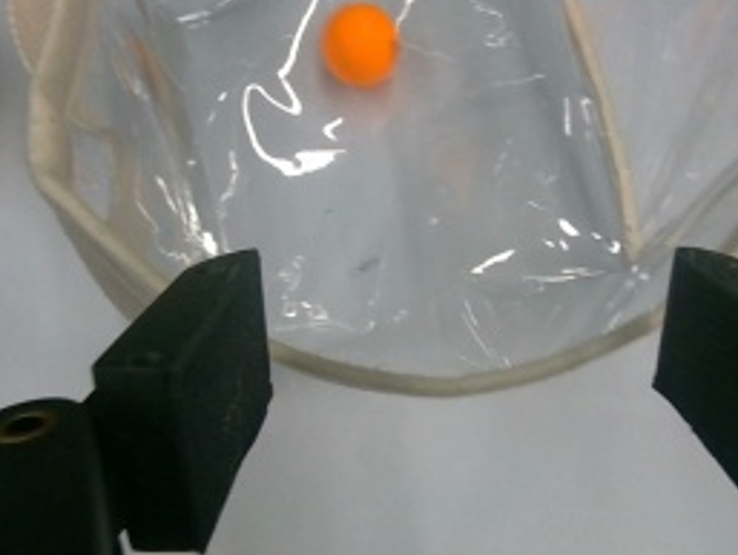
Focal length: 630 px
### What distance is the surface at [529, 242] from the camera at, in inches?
It's roughly 12.9 in from the lens.

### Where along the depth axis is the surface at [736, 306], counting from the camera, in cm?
It's about 8.0 cm away.

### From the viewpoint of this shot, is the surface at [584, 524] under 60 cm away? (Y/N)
Y

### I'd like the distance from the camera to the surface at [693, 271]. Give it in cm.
Roughly 9.0 cm from the viewpoint.

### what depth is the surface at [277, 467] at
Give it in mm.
I'd say 310 mm.

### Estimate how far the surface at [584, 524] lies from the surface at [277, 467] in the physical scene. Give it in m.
roughly 0.155 m

